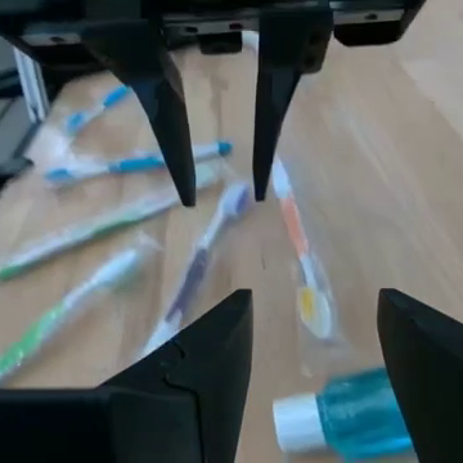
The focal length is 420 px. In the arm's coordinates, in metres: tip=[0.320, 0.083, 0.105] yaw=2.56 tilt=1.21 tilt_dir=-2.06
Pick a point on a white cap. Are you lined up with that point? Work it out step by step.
White cap: pixel (300, 432)
Going straight down, the gripper lands at: (358, 441)
Offset right in the image ≈ -0.024 m
Offset up in the image ≈ 0.005 m
Image right, in the arm's axes = (cos(yaw), sin(yaw)) = (cos(2.56), sin(2.56)) = (-0.836, 0.549)
Image up, in the arm's axes = (-sin(yaw), cos(yaw)) = (-0.549, -0.836)
Move = offset right × image right + offset up × image up = -0.024 × (-0.836, 0.549) + 0.005 × (-0.549, -0.836) = (0.017, -0.017) m
New position = tip + move = (0.320, 0.083) + (0.017, -0.017) = (0.337, 0.066) m
Length of the move = √(0.017² + (-0.017)²) = 0.024 m
Lined up (within 0.02 m)? 0.024 ≥ 0.02, so no
